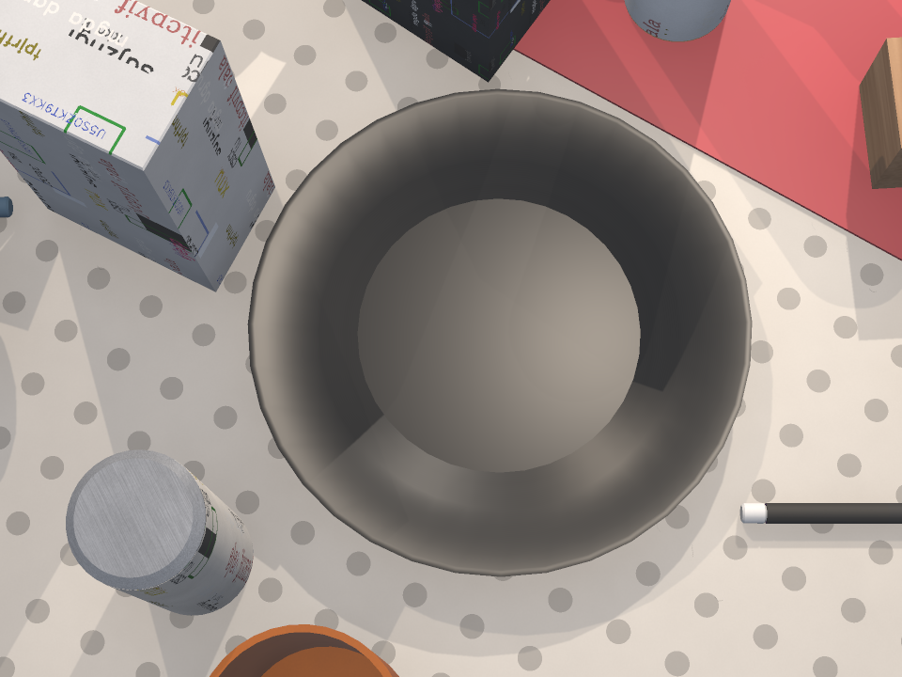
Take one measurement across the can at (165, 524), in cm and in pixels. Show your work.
Real span ≈ 5.0 cm
Edge pixels: (130, 594), (191, 473)
Span in pixels = sqrt((191 - 130)^2 + (594 - 473)^2) = 136 px
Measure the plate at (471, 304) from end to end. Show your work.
Real span ≈ 23.1 cm
Edge pixels: (325, 157), (674, 507)
Span in pixels = sqrt((674 - 325)^2 + (507 - 157)^2) = 494 px
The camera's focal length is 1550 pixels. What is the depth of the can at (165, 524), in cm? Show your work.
Distance from the camera = focal length * real span / span in pixels = 1550 * 5.0 / 136 = 57.0 cm
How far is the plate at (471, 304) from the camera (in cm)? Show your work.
Distance from the camera = focal length * real span / span in pixels = 1550 * 23.1 / 494 = 72.5 cm
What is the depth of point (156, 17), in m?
0.60
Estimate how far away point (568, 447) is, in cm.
71.6
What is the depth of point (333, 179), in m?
0.73
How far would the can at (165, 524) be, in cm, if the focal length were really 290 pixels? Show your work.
Distance from the camera = focal length * real span / span in pixels = 290 * 5.0 / 136 = 10.7 cm
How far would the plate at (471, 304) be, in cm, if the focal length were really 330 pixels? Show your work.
Distance from the camera = focal length * real span / span in pixels = 330 * 23.1 / 494 = 15.4 cm
